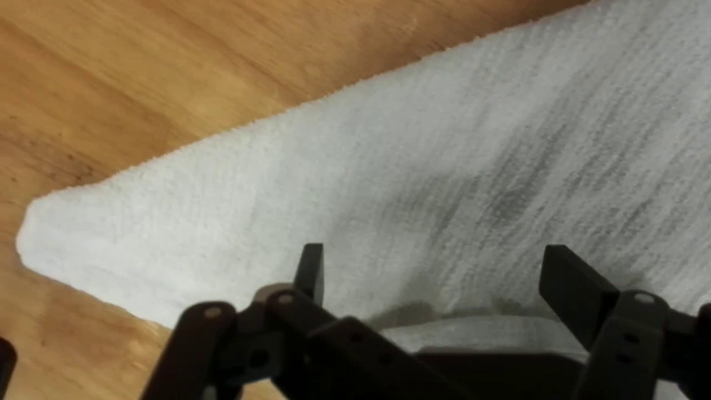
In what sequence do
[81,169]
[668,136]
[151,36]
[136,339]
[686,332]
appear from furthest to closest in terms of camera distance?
[136,339], [81,169], [151,36], [668,136], [686,332]

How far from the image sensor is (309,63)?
0.648 ft

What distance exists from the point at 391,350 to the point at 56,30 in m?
0.23

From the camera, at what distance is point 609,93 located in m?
0.18

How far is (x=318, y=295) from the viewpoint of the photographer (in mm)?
135

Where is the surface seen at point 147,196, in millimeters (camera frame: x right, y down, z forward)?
(-110, -3, 214)

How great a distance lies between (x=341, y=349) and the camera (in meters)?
0.09

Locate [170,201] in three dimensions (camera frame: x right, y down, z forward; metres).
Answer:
(-0.098, -0.001, 0.213)

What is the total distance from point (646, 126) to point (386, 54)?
0.12 m

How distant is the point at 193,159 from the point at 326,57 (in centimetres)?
8.4

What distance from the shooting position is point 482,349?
198 millimetres

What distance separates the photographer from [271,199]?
208 mm

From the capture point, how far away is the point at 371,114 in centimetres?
19.3

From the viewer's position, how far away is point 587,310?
0.13 meters

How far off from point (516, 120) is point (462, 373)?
13.1 centimetres

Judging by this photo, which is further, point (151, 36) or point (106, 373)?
point (106, 373)

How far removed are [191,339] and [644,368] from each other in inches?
3.86

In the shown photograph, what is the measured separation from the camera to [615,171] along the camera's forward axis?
185 millimetres

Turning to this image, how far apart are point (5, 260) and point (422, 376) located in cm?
28.2

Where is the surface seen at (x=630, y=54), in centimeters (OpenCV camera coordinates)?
(11.4, -6.2, 17.1)

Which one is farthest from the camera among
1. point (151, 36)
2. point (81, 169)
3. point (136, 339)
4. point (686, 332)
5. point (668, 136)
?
point (136, 339)

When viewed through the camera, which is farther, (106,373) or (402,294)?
(106,373)
